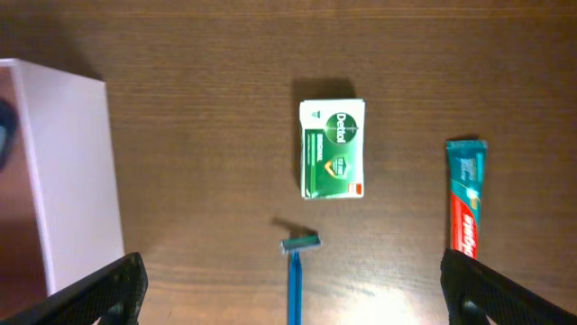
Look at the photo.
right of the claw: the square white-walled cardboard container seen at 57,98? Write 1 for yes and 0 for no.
0
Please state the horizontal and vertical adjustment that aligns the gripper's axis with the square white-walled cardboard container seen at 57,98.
left: 6.8 inches and up: 0.9 inches
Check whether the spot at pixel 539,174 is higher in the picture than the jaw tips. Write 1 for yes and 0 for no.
1
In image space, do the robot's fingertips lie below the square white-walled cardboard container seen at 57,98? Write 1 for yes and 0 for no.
1
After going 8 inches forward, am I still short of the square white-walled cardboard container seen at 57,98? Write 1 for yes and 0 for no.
0
